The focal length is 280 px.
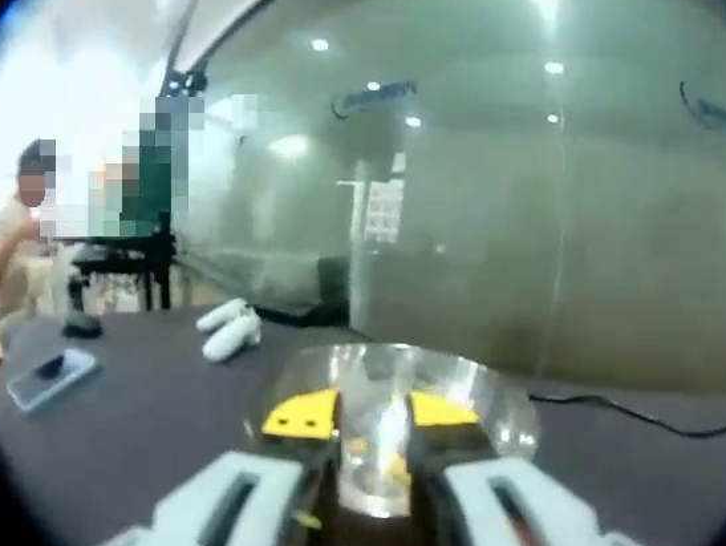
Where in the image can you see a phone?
[53,375]

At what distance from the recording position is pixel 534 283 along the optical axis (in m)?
0.396

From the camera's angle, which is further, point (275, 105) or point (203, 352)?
point (275, 105)

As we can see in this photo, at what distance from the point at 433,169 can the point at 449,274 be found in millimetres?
200

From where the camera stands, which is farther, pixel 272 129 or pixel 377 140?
pixel 272 129

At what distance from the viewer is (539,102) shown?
13.63 inches

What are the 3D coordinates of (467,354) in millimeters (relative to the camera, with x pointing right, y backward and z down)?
(193, -478, 152)

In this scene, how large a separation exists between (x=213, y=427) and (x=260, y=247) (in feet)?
2.300

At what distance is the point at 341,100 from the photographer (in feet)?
2.001

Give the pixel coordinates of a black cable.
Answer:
(629, 413)

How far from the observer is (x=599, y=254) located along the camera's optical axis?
320 millimetres

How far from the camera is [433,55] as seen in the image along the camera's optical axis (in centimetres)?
45.2

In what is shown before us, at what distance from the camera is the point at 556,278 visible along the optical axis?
0.370 m

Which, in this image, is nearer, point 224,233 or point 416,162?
point 416,162

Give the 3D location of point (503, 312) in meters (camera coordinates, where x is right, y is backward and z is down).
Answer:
(0.239, -0.432, 0.070)

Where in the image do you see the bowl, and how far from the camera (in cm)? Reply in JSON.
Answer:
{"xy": [501, 408], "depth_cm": 17.2}

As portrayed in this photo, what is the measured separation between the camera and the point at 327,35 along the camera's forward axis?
634 millimetres

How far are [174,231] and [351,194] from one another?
54.2 cm

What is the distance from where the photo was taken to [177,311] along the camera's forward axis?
0.539 m

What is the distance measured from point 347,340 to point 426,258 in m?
0.216
